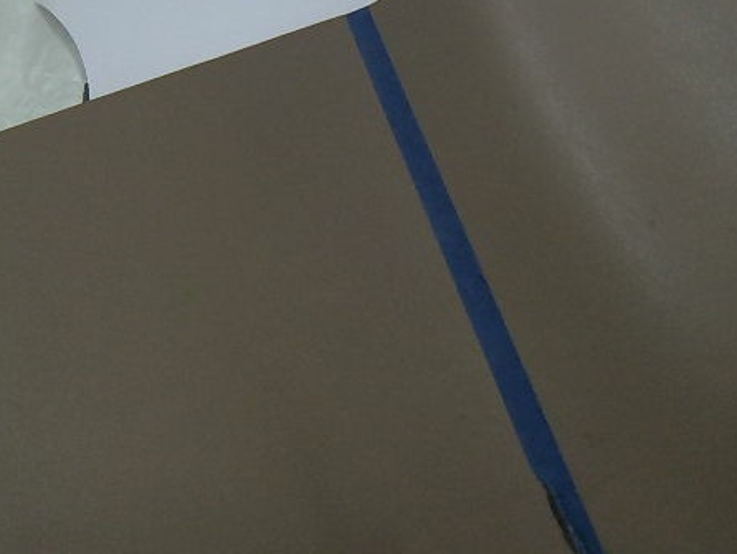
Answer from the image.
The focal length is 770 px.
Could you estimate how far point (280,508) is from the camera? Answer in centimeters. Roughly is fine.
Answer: The depth is 24 cm.
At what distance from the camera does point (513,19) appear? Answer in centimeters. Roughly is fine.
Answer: 30 cm or so.
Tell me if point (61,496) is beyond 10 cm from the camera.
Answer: yes
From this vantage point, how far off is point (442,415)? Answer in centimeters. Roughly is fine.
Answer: Looks like 24 cm.
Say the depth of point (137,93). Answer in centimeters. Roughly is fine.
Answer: Approximately 32 cm.
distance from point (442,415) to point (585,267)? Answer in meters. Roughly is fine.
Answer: About 0.07 m apart.
